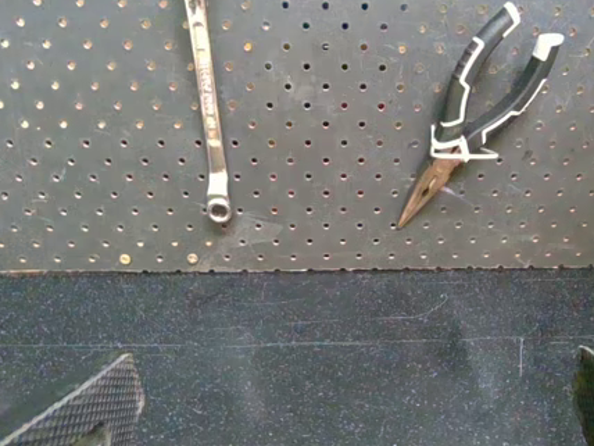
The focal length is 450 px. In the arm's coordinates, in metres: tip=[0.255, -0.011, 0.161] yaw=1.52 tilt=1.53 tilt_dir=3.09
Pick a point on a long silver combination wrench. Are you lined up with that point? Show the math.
Long silver combination wrench: at (207, 85)
Going straight down, the gripper lands: below the picture
Error right in the picture ≈ -0.109 m
Error up in the picture ≈ 0.228 m
Picture right, in the arm's axes = (cos(yaw), sin(yaw)) = (cos(1.52), sin(1.52)) = (0.051, 0.999)
Picture up, in the arm's axes = (-sin(yaw), cos(yaw)) = (-0.999, 0.051)
Move = error right × picture right + error up × picture up = -0.109 × (0.051, 0.999) + 0.228 × (-0.999, 0.051) = (-0.233, -0.097) m
Target = tip + move = (0.255, -0.011) + (-0.233, -0.097) = (0.022, -0.108) m
Distance to move = √((-0.233)² + (-0.097)²) = 0.252 m
Lined up (within 0.02 m)? 0.252 ≥ 0.02, so no
